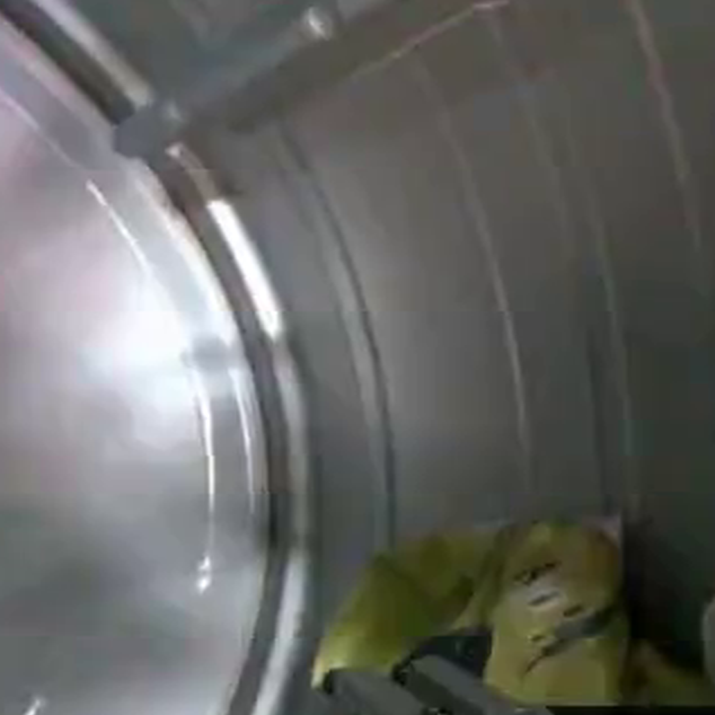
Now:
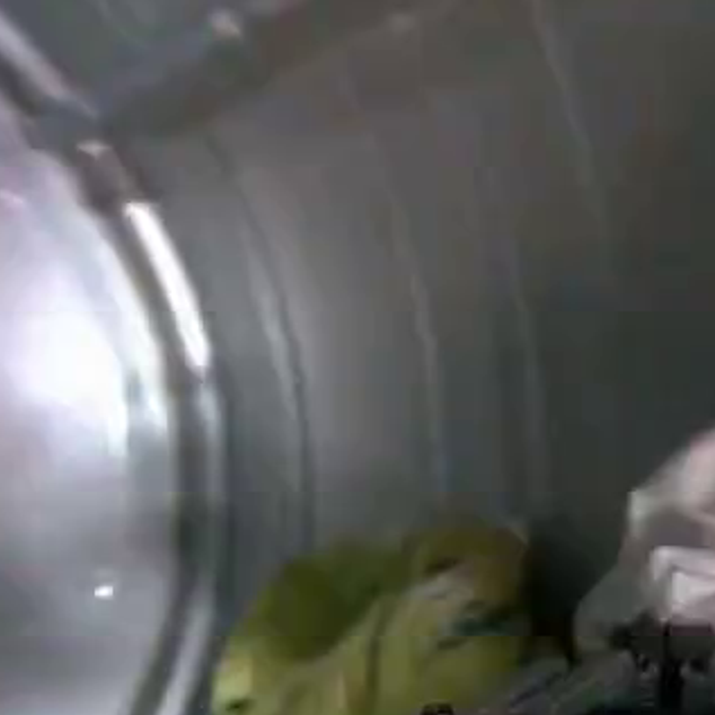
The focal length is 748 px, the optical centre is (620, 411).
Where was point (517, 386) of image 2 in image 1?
[607, 379]
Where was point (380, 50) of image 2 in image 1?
[460, 33]
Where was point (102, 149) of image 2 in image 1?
[182, 151]
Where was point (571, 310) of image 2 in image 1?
[666, 301]
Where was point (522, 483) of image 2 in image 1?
[613, 478]
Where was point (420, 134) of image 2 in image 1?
[503, 119]
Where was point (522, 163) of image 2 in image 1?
[612, 149]
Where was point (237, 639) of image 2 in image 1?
[331, 630]
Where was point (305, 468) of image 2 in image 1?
[387, 458]
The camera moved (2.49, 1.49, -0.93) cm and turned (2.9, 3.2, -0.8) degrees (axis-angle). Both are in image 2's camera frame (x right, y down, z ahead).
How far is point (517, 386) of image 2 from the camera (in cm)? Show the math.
In image 1: (607, 379)
Lens distortion: small
Corrected for the turn = (607, 379) rotated by (-2.9, -3.2, 0.8) degrees = (565, 416)
Shift in x = 565 - 517 = 48 px
Pixels from centre = 565 - 620 = -55 px
Depth = (focal length × move right - pixels from centre × move ahead) / shift = (748 × 2.49 - (-55) × (-0.93)) / 48 = (1862.52 - 51.15) / 48 = 1811.37 / 48 = 37.7 cm
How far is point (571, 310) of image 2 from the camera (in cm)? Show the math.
In image 1: (666, 301)
Lens distortion: small
Corrected for the turn = (666, 301) rotated by (-2.9, -3.2, 0.8) degrees = (625, 340)
Shift in x = 625 - 571 = 54 px
Pixels from centre = 625 - 620 = 5 px
Depth = (focal length × move right - pixels from centre × move ahead) / shift = (748 × 2.49 - 5 × (-0.93)) / 54 = (1862.52 - (-4.65)) / 54 = 1867.17 / 54 = 34.6 cm
